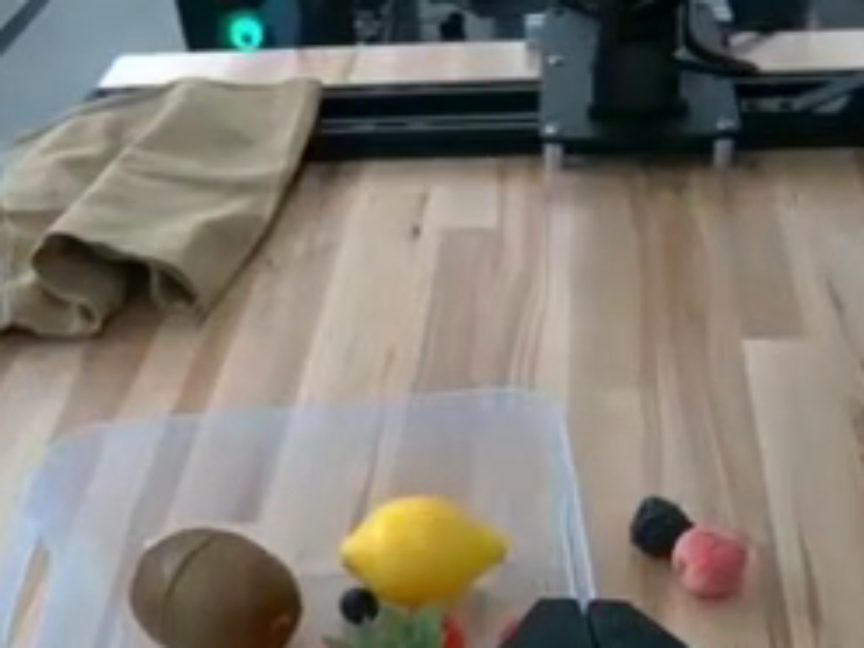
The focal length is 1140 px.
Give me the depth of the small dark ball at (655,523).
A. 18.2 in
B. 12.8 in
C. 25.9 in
A
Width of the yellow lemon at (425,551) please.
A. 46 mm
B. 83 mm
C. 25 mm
A
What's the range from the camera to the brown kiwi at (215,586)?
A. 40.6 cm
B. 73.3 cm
A
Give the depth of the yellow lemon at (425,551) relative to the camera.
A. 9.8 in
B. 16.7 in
B
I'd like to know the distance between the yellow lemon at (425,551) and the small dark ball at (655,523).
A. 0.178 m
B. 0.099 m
B
